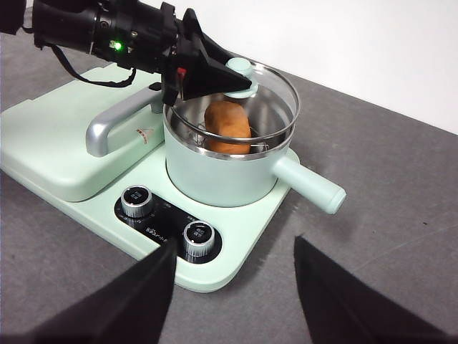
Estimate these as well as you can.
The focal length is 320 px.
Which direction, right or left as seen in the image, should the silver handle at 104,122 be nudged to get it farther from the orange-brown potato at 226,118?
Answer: left
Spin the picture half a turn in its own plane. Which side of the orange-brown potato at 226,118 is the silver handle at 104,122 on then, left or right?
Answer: right
